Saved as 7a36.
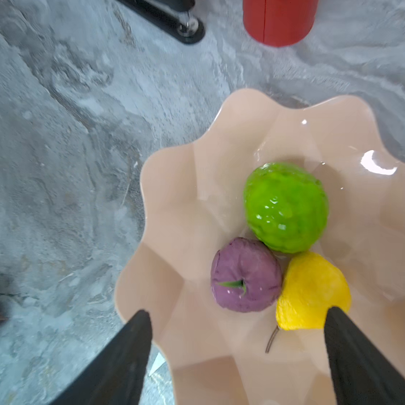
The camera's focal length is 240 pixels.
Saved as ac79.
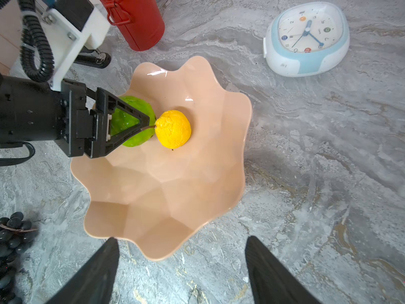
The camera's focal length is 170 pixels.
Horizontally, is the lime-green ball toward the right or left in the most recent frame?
Left

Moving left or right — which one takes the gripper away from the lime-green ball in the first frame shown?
Left

